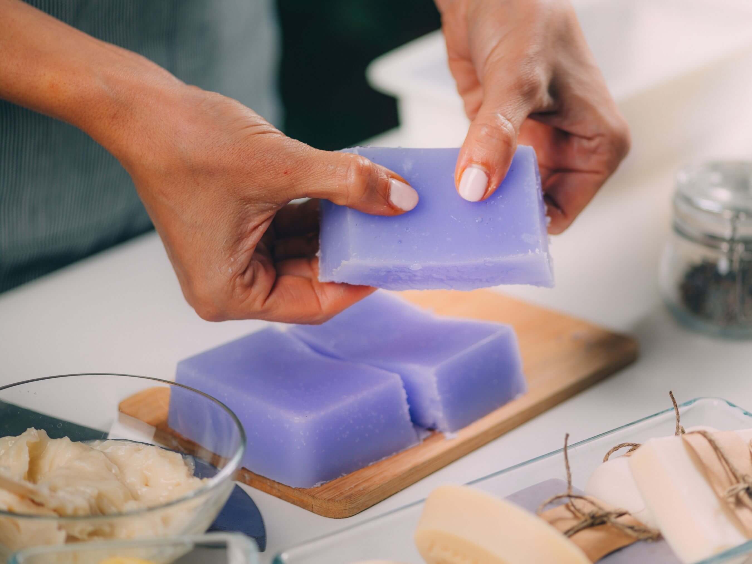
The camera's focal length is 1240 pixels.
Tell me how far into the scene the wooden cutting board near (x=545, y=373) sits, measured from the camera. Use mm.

548

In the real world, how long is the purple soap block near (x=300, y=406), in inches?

3.9

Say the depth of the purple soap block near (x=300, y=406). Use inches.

18.8

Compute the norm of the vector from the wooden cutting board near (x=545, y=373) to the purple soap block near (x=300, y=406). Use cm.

12.6

